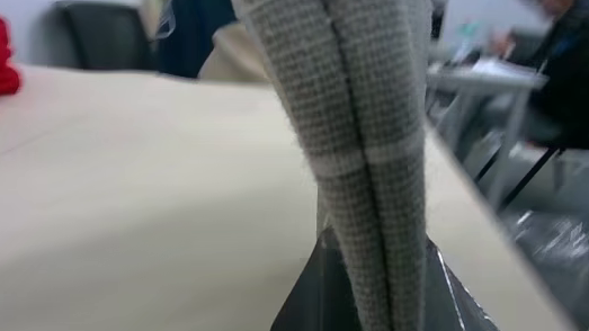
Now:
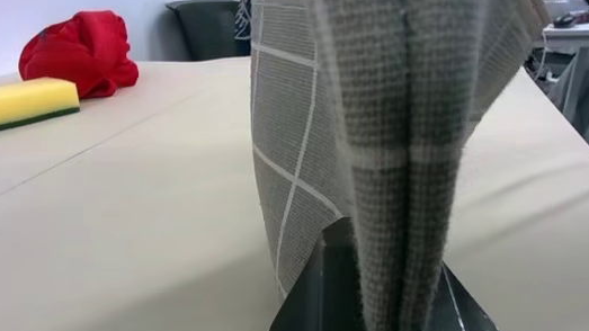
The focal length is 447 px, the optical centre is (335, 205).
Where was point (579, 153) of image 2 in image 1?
[462, 195]
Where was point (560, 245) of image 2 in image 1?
hidden
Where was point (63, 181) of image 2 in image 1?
out of view
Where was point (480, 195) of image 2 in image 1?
hidden
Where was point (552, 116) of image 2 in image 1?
[440, 157]
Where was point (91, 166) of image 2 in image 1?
out of view
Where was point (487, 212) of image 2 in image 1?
hidden
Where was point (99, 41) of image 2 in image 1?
out of view
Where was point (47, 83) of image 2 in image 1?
out of view
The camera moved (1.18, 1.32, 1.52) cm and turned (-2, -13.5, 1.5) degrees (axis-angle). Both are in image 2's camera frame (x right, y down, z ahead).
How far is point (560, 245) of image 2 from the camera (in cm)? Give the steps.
Match in image 1: hidden, so can't triangulate
Estimated depth ≈ 21.9 cm
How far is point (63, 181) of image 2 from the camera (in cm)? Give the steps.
Match in image 1: out of view, so can't triangulate
Estimated depth ≈ 30.6 cm
